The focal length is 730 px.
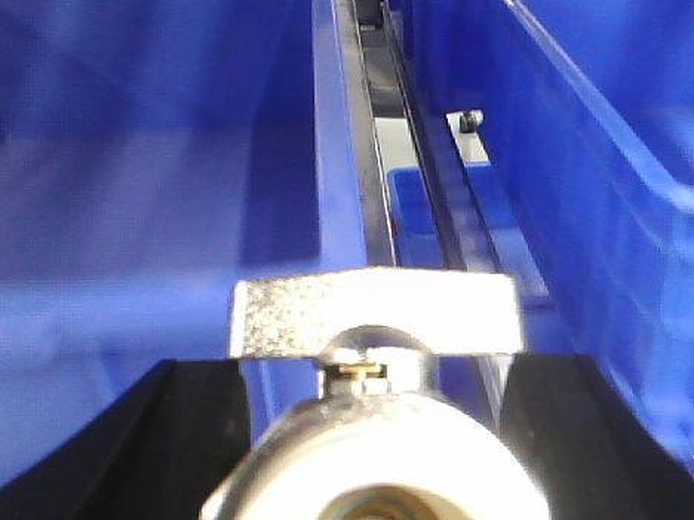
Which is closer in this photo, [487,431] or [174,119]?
[487,431]

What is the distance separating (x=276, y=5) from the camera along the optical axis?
2.074ft

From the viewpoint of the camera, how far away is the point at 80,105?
0.683 meters

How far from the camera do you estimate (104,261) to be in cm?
55.1

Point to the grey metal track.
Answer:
(375, 156)

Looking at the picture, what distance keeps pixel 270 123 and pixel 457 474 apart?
62.8cm

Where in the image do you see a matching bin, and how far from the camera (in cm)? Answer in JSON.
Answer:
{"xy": [676, 140], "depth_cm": 66.4}

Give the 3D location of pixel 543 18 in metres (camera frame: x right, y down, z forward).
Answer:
(0.176, -0.216, 0.639)

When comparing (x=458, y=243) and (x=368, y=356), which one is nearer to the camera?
(x=368, y=356)

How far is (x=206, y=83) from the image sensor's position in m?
0.675

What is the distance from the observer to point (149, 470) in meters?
0.093

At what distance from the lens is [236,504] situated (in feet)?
0.308

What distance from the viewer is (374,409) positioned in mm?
101

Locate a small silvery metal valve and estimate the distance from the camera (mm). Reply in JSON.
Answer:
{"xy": [375, 502], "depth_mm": 96}

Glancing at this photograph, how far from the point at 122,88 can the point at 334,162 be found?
42.1 cm

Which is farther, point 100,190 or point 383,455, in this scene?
point 100,190

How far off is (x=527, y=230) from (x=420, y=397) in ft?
1.575

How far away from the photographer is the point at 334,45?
449 mm

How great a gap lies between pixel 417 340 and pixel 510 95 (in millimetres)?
500

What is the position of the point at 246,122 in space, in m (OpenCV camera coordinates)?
(-0.096, -0.132, 0.695)

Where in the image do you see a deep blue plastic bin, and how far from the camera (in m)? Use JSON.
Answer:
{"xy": [98, 169], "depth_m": 0.650}
